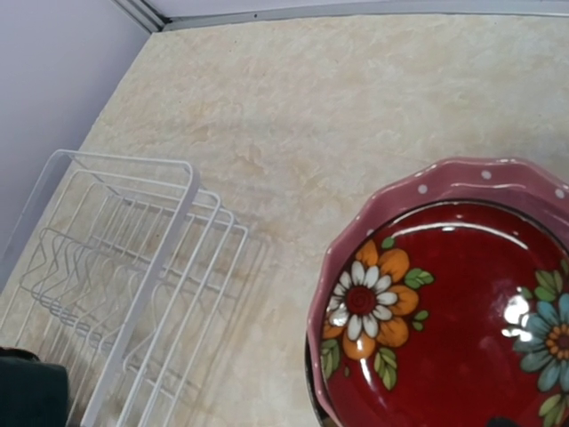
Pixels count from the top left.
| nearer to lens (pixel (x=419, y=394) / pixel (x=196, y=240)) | pixel (x=419, y=394) |
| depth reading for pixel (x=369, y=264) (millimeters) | 288 |
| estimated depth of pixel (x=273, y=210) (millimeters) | 447 |
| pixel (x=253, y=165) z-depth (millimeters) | 492 |
